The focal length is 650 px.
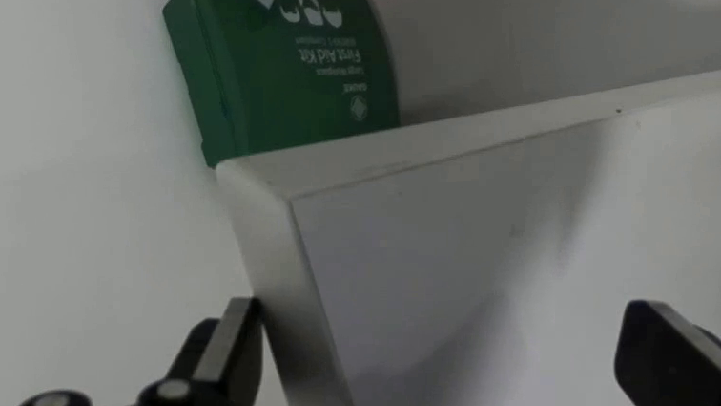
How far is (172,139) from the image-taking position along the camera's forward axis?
85.4 centimetres

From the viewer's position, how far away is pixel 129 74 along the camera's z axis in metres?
0.83

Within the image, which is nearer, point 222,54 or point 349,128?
point 222,54

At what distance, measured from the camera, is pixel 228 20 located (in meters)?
0.84

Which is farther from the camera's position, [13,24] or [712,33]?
[712,33]

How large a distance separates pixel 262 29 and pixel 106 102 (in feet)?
0.75

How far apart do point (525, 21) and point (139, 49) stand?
1.791ft

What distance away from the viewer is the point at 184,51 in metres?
0.86

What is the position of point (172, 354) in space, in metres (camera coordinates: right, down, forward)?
(-0.234, 0.188, 0.780)

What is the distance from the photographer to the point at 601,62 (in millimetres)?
942

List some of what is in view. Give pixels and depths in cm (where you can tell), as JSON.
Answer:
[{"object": "green first-aid kit", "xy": [297, 64], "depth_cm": 91.3}, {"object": "door", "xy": [524, 226]}]

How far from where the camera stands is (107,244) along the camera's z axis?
754 millimetres

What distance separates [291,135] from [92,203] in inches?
10.77

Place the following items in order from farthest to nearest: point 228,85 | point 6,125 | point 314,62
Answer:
point 314,62 > point 228,85 > point 6,125

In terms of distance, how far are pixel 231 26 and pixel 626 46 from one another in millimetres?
517

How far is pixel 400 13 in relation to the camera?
44.26 inches

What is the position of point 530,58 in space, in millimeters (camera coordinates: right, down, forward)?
(243, -207, 1001)

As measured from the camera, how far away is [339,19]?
100.6 cm
